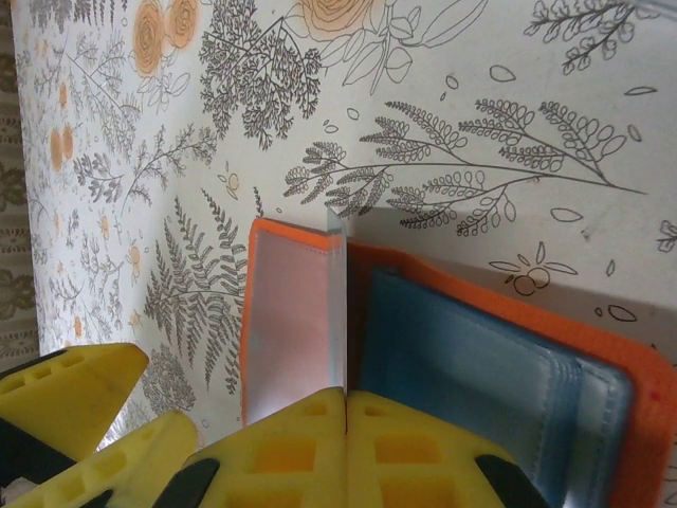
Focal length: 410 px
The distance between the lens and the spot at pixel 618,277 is 8.6 cm.
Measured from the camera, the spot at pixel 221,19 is 17.7 cm away.
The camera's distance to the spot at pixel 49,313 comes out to 45.3 cm.
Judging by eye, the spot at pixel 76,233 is 35.3 cm from the camera.
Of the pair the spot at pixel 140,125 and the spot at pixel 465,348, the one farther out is the spot at pixel 140,125.
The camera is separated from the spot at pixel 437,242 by 11.5 cm.
